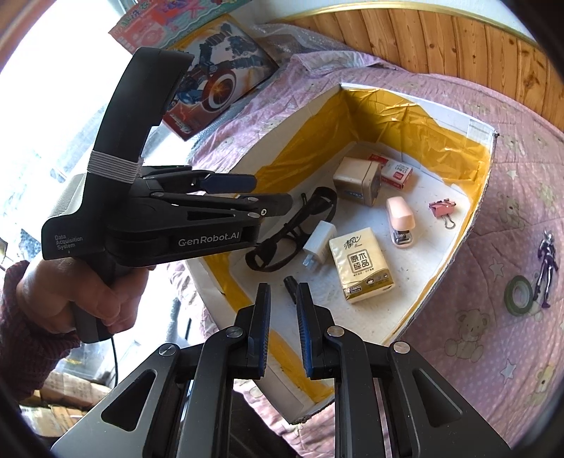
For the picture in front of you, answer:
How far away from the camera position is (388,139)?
10.59 inches

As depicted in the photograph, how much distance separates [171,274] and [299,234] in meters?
0.251

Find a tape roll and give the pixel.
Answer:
(518, 294)

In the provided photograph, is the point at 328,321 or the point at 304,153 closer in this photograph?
the point at 328,321

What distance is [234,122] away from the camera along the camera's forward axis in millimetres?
541

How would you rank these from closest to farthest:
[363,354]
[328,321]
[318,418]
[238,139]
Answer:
[363,354]
[328,321]
[318,418]
[238,139]

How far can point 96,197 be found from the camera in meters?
0.071

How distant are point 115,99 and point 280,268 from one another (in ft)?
0.841

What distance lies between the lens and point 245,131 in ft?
1.710

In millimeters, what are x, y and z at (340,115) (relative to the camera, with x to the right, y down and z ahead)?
(91, -176, 279)

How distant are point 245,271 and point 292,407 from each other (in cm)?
21.4

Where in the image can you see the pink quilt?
[494,345]

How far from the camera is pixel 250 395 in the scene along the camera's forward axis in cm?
20.6

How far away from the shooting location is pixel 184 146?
0.601 metres

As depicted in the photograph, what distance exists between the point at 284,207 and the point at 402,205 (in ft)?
0.452

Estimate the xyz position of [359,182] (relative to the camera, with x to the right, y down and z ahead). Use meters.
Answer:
(0.096, -0.062, 0.244)

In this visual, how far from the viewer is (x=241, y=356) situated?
0.070 metres

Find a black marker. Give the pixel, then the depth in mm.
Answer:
(290, 283), 253 mm

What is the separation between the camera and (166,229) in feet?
0.288

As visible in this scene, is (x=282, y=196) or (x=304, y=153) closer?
(x=282, y=196)
